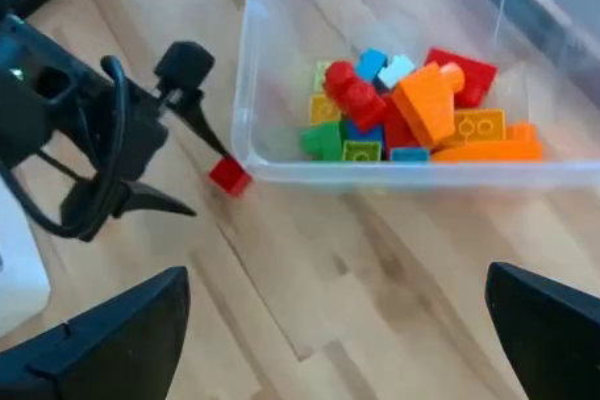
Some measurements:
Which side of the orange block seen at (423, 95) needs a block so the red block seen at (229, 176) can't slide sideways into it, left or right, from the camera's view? left
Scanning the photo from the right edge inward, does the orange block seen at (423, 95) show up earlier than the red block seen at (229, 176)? yes
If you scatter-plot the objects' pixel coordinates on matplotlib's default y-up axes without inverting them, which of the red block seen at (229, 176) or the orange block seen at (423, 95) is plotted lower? the orange block
